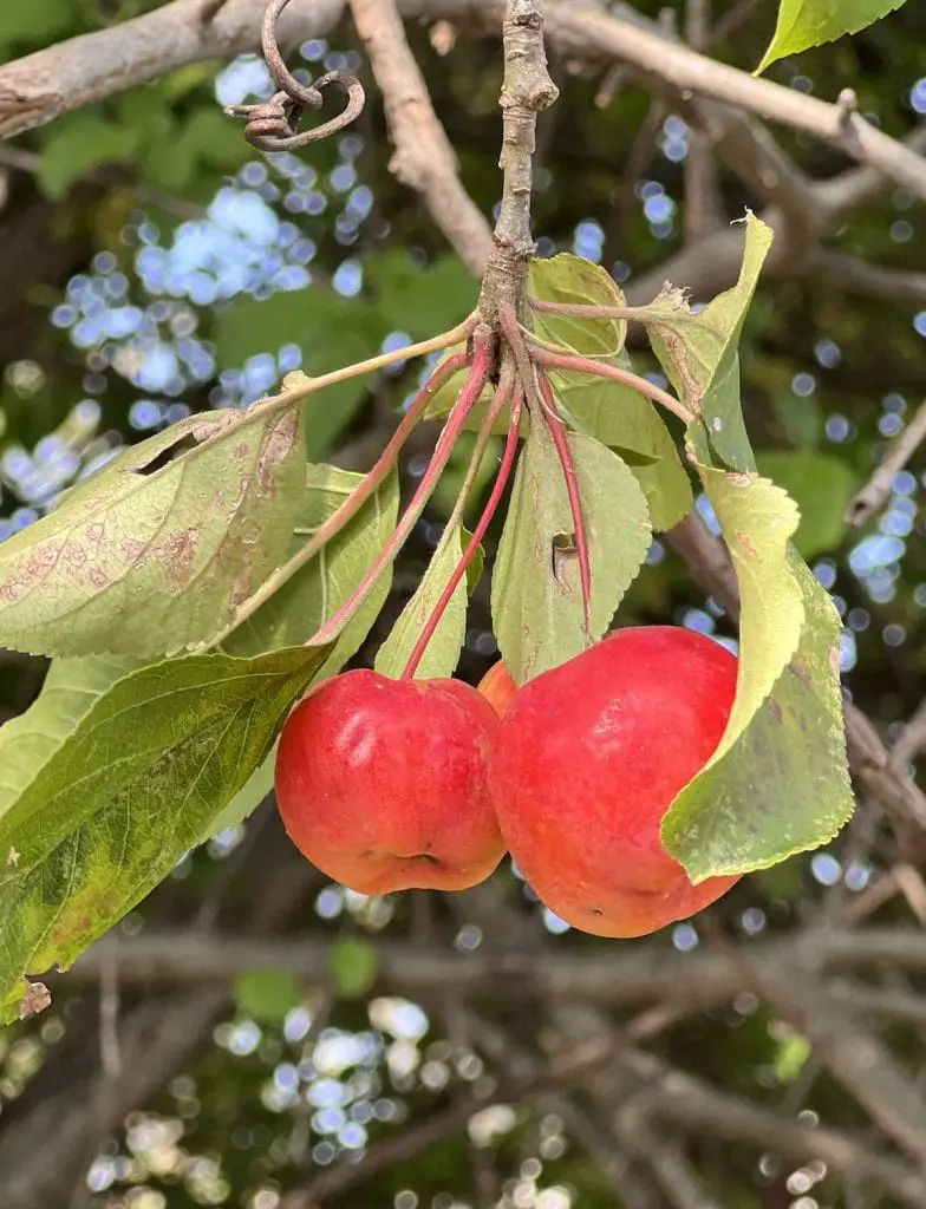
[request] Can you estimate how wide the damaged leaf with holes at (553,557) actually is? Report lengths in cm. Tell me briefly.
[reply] Maybe 1.8cm.
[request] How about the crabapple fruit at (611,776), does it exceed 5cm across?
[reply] no
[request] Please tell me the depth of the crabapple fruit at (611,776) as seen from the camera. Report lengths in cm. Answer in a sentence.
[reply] I'd estimate 22.0cm.
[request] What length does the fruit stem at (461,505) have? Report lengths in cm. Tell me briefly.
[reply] Approximately 4.1cm.
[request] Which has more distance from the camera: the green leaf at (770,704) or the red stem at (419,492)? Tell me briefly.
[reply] Probably the red stem.
